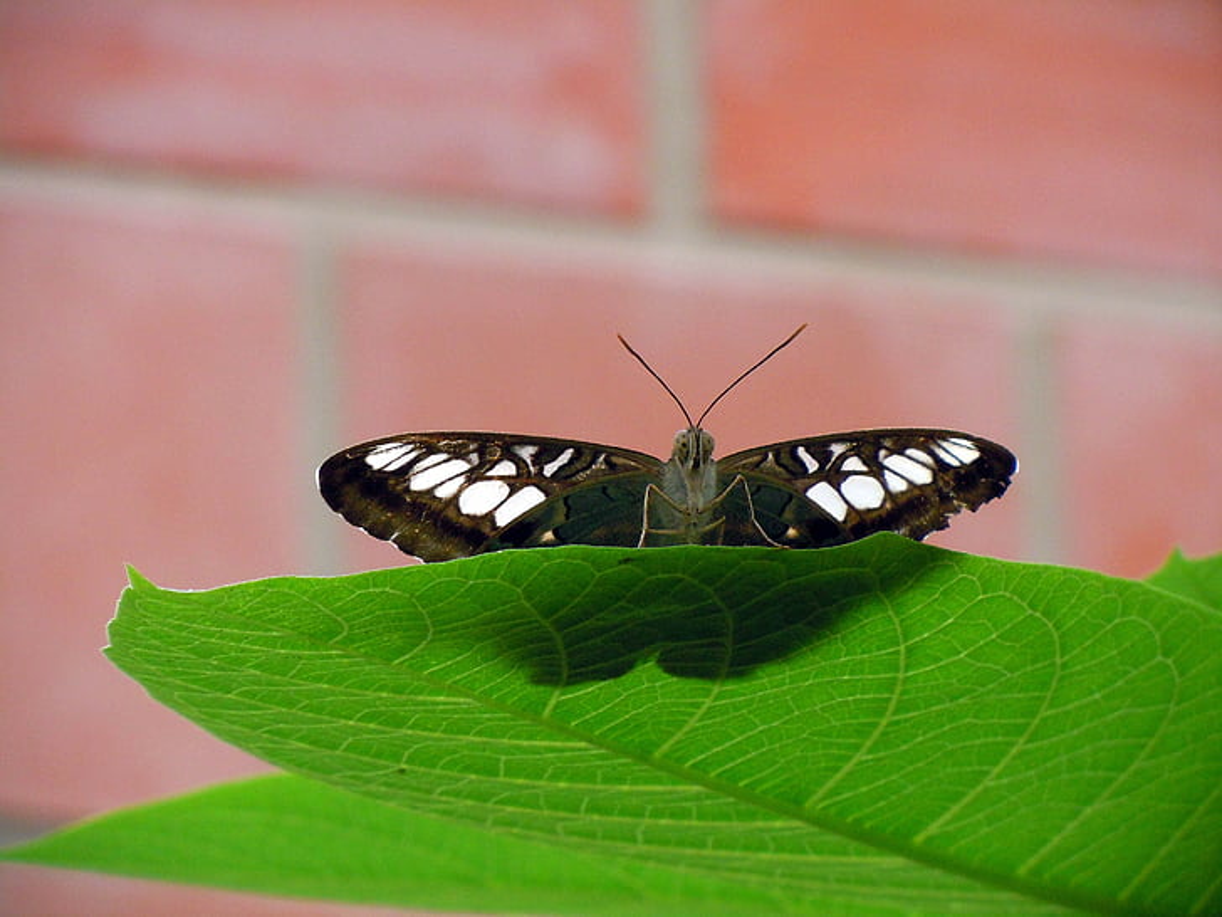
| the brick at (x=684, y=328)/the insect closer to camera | The insect |
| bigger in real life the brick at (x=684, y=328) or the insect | The brick |
